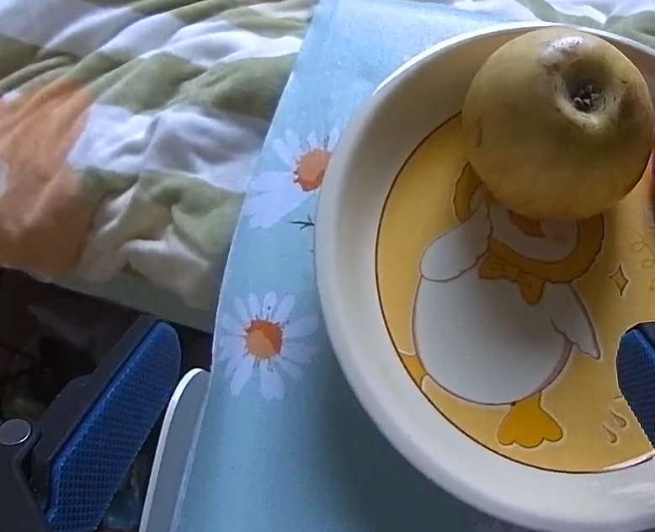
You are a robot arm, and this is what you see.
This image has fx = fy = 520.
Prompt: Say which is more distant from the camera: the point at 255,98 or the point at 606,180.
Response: The point at 255,98

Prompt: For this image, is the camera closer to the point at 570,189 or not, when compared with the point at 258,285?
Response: Yes

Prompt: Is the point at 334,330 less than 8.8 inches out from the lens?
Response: Yes

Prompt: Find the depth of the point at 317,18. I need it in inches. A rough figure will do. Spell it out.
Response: Ten inches

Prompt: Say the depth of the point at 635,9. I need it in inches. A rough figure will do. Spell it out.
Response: Sixteen inches

